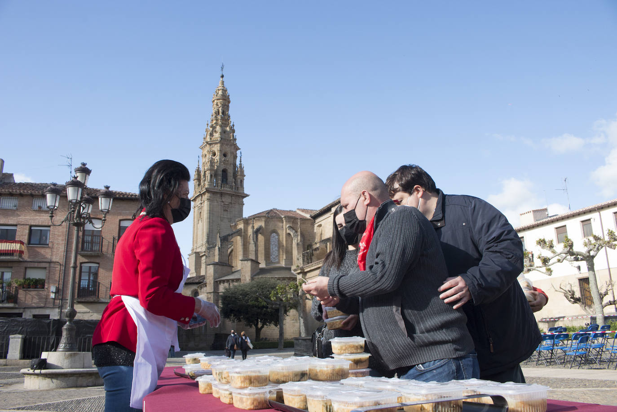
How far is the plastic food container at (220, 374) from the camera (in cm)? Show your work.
Endpoints: (212, 362), (240, 362)
Actual span ~ 13.2 cm
Apparent span = 240 - 212 = 28 px
Focal length ~ 450 px
Depth = focal length * actual span / apparent span = 450 * 13.2 / 28 = 212.1 cm
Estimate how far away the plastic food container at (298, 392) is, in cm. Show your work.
Endpoints: (280, 385), (317, 385)
Actual span ~ 13.4 cm
Apparent span = 317 - 280 = 37 px
Depth = focal length * actual span / apparent span = 450 * 13.4 / 37 = 163.0 cm
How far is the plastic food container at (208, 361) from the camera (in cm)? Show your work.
Endpoints: (199, 360), (228, 358)
Actual span ~ 18.6 cm
Apparent span = sqrt((228 - 199)**2 + (360 - 358)**2) = 29 px
Depth = focal length * actual span / apparent span = 450 * 18.6 / 29 = 288.6 cm
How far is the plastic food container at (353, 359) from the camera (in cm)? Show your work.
Endpoints: (333, 356), (370, 354)
Actual span ~ 20.0 cm
Apparent span = sqrt((370 - 333)**2 + (356 - 354)**2) = 37 px
Depth = focal length * actual span / apparent span = 450 * 20.0 / 37 = 243.2 cm
